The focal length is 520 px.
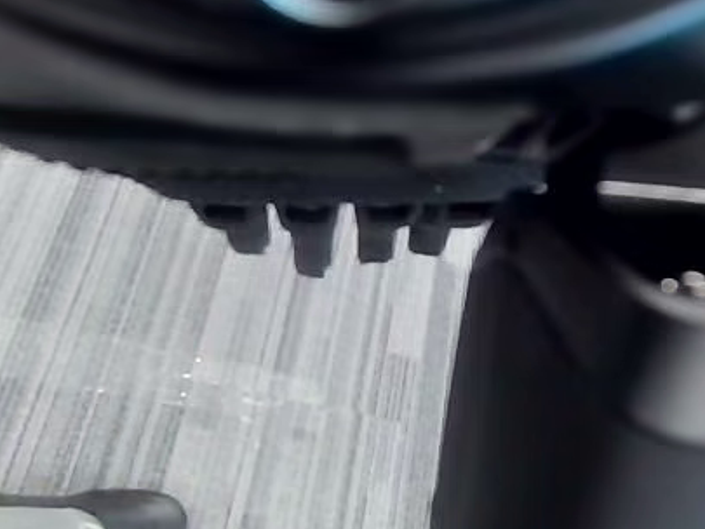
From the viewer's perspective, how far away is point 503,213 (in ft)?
0.189

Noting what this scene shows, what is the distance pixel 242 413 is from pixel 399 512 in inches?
8.26

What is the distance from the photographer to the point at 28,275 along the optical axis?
52.7 cm

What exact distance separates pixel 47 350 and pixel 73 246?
109 mm

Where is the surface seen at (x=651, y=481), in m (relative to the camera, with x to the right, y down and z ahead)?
(0.027, 0.019, 0.045)

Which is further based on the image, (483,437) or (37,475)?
(37,475)

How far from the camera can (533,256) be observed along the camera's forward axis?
53 mm

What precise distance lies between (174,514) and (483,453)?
52.7 cm

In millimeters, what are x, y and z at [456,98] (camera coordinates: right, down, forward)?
(9, -14, 45)

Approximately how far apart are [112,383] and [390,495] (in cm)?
32.3

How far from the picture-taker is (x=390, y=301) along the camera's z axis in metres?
0.638

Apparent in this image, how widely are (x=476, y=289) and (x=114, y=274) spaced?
0.556m

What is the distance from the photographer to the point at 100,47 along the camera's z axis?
0.144 feet

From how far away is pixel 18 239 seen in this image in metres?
0.534

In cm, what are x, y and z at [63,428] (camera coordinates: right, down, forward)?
(-27.9, 16.1, 50.0)

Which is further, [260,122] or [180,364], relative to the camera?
[180,364]

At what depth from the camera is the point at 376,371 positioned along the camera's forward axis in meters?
0.609

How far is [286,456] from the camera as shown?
1.815 ft

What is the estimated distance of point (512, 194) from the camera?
56 millimetres
